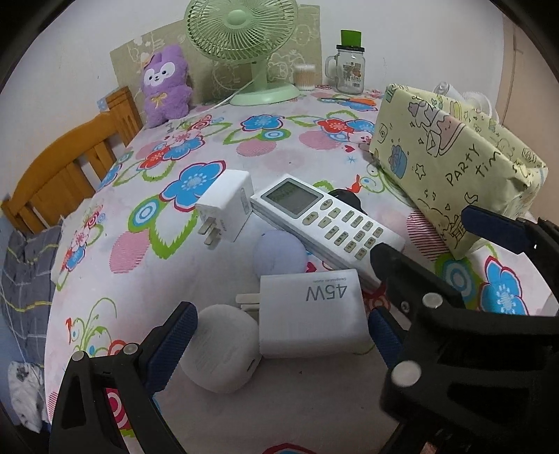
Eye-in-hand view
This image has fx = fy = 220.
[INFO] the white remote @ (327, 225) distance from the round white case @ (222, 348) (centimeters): 10
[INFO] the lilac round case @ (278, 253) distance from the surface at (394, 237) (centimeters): 8
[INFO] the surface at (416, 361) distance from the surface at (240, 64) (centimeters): 67
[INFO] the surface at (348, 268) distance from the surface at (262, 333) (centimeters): 7
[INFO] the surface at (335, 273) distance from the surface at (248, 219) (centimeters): 10
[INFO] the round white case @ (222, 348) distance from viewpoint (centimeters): 10
